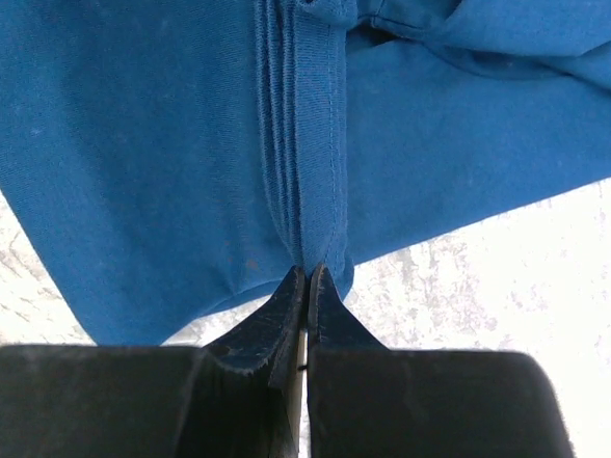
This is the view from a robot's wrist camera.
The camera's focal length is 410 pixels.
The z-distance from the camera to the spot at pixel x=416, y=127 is 21.1cm.
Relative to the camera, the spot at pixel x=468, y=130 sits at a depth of 21.7cm.
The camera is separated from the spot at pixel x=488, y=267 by 25.2cm.
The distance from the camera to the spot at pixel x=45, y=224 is 18.6cm.
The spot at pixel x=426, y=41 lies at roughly 17.7cm from the camera.
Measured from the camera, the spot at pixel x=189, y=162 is 18.7cm away.
